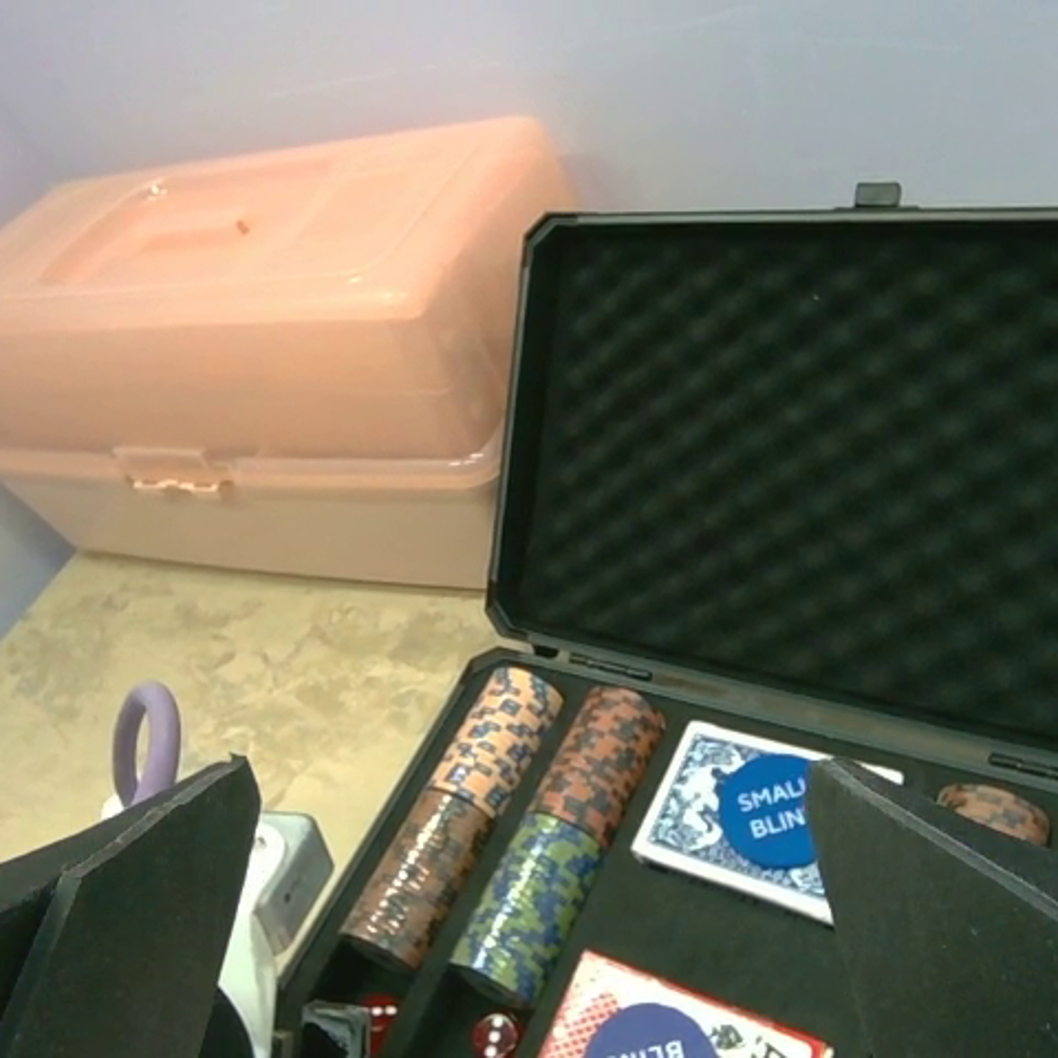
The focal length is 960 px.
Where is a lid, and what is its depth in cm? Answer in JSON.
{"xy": [929, 450], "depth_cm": 39.8}
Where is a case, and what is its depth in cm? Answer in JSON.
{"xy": [208, 353], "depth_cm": 50.3}
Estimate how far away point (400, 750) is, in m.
0.523
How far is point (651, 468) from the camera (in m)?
0.461
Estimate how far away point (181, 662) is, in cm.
62.2
